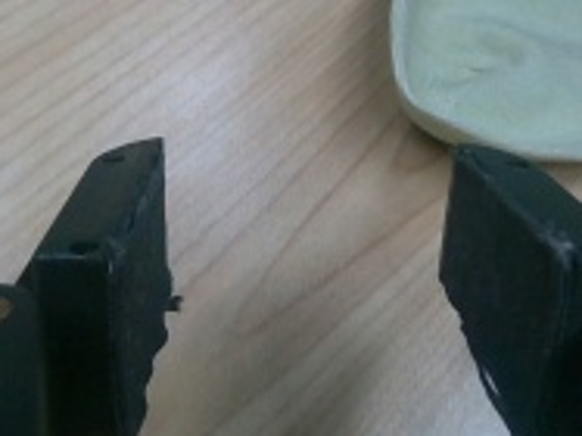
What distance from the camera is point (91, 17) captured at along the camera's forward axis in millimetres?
153

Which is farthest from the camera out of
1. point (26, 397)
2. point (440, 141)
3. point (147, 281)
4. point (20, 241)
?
point (440, 141)

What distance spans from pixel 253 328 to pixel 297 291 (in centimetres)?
1.1

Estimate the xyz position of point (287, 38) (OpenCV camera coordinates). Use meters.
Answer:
(-0.001, -0.043, 0.159)

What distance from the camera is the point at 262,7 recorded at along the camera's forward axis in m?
0.162

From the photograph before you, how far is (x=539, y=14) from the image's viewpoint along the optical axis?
170mm

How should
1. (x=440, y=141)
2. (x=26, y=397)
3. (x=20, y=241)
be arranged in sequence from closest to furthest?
(x=26, y=397) → (x=20, y=241) → (x=440, y=141)

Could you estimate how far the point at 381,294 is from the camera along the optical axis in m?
0.131

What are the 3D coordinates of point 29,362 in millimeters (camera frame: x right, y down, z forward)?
(-24, 13, 61)

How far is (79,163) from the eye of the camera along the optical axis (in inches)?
5.32

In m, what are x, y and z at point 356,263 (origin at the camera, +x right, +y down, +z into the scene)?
(0.012, 0.009, 0.133)

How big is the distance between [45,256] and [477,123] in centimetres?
10.4

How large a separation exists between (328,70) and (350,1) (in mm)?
24

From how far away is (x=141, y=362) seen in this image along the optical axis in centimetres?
8.2

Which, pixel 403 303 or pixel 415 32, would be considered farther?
pixel 415 32

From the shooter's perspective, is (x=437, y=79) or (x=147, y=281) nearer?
(x=147, y=281)

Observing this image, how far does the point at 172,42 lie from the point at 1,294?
0.097 meters

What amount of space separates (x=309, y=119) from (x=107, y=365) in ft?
0.287

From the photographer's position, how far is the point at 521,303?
81 millimetres

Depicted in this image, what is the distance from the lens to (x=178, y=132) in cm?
14.2

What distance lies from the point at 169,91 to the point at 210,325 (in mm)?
54

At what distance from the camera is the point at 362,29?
16.3cm

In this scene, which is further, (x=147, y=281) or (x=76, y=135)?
(x=76, y=135)
